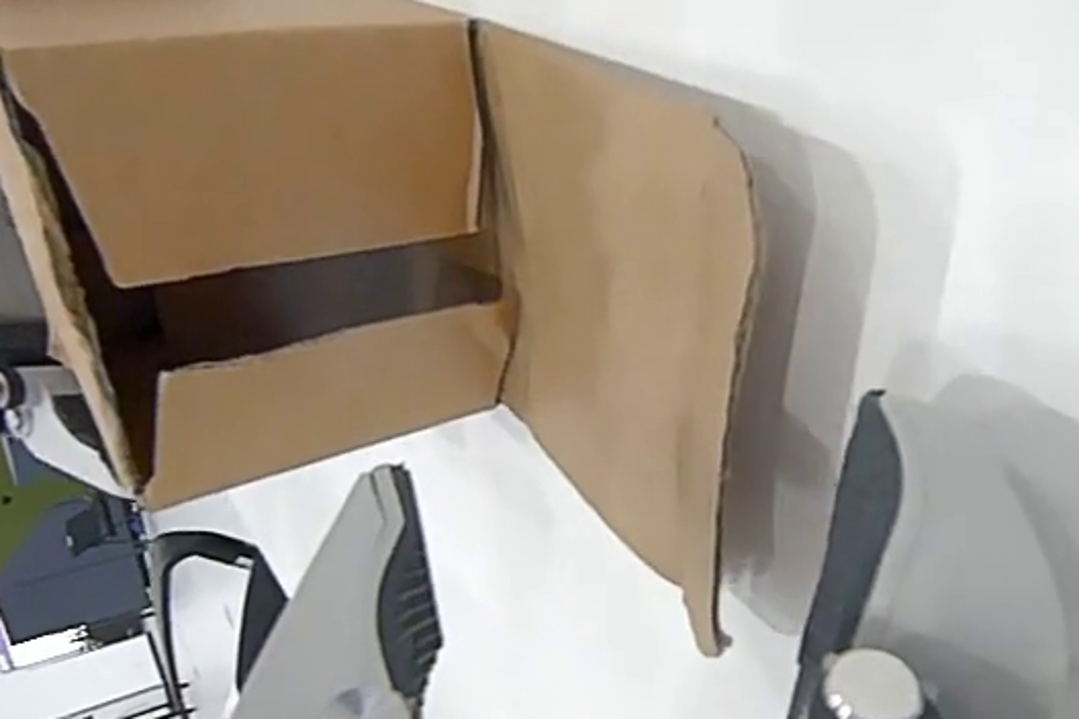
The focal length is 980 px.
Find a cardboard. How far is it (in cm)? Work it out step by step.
Position in the image: (305, 215)
Edges: (306, 461), (426, 7)
Size in pixels = sqrt((426 - 306)^2 + (461 - 7)^2) = 470 px
Physical size ≈ 8.5 cm
Distance = focal length * physical size / size in pixels = 980 * 8.5 / 470 = 17.7 cm
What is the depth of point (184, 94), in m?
0.150
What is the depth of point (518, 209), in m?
0.170
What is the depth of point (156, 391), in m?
0.183
